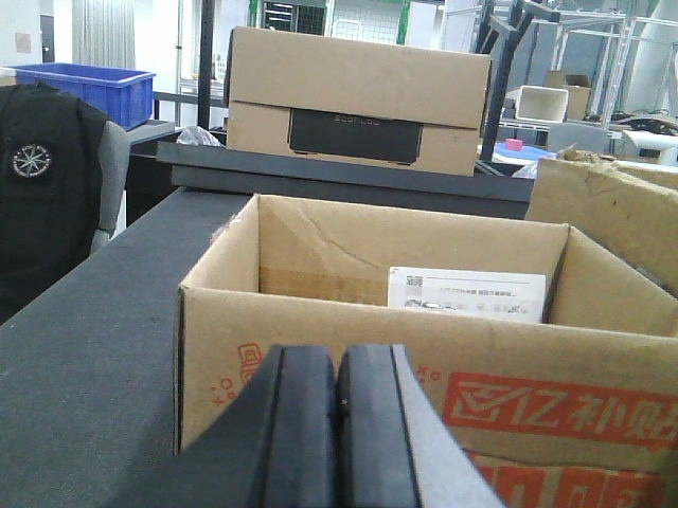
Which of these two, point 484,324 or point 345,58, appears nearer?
point 484,324

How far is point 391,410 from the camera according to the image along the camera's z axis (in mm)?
82

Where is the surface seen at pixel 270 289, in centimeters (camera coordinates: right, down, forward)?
(-4.3, 4.5, 40.1)

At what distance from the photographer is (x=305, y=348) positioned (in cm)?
10.2

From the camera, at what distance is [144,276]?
0.593 meters

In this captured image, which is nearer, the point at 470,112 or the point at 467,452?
the point at 467,452

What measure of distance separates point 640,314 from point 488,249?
10.5cm

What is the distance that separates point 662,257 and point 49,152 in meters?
1.099

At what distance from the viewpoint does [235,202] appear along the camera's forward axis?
90.9 cm

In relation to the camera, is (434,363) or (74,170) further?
(74,170)

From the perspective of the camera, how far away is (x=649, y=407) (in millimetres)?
226

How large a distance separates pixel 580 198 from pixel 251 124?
2.257 feet

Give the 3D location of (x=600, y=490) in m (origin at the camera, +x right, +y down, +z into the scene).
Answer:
(0.127, 0.121, 0.243)

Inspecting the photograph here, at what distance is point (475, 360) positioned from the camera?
0.221 metres

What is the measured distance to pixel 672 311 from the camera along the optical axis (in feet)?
0.879

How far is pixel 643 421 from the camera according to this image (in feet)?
0.753

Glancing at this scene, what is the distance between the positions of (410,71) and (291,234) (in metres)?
0.680

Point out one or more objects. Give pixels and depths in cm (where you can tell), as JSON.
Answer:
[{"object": "black label", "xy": [355, 135], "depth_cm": 98.4}, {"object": "black vest", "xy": [42, 180], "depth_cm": 108.0}, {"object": "blue bin", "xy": [85, 84]}]
